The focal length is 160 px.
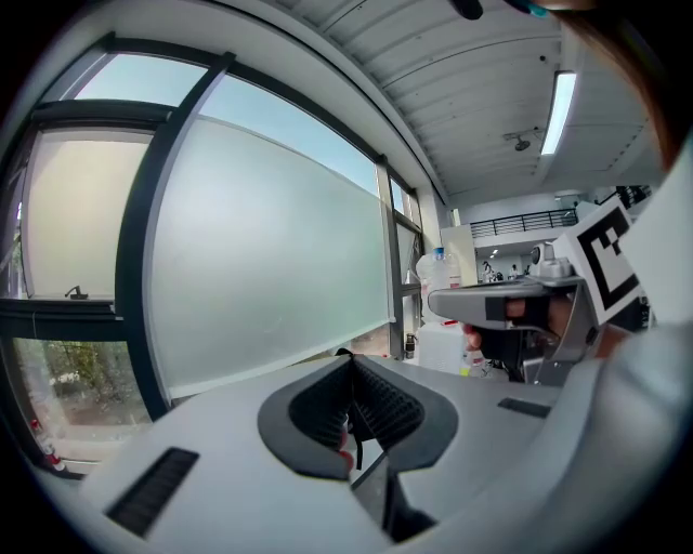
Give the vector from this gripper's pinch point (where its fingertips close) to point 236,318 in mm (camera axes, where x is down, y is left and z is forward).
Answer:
(131, 481, 495)

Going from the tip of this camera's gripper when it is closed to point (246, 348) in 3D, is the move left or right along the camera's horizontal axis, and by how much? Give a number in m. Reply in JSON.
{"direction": "left", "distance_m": 0.455}

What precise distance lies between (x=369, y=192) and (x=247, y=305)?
55.45 inches

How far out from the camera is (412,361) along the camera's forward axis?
4.581ft

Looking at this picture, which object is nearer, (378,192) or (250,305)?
(250,305)

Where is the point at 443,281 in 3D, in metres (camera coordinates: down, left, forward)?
(0.039, -0.585, 0.921)

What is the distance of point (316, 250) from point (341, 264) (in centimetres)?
21.8

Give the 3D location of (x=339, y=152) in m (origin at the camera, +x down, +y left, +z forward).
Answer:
(-1.069, 0.074, 1.214)

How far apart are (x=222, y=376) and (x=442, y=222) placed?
3.117 meters

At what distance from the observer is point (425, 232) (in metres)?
2.254

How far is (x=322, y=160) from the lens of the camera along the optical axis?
1.059 metres

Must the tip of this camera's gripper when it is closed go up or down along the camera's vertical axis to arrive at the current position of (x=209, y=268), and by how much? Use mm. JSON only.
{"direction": "up", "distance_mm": 80}

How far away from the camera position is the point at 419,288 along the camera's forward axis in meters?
2.058

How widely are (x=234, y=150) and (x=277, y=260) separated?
616mm

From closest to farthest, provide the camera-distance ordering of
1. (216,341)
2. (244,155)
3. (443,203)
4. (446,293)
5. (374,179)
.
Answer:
(446,293)
(216,341)
(244,155)
(374,179)
(443,203)

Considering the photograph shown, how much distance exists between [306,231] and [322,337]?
0.634 metres

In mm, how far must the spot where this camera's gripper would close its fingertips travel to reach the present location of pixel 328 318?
909

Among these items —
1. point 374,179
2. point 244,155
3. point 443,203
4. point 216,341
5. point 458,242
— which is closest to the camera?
point 216,341

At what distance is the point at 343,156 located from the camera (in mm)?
1251

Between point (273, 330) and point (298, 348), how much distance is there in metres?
0.180

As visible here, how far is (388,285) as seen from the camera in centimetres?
154.2

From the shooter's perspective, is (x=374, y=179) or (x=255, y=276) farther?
(x=374, y=179)

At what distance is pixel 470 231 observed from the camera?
1.833m

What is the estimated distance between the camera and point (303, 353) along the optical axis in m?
0.828

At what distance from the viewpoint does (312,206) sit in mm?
957

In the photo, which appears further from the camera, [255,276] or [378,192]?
[378,192]

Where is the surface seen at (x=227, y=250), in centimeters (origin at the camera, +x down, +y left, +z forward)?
(-10.7, 51.1, 60.1)
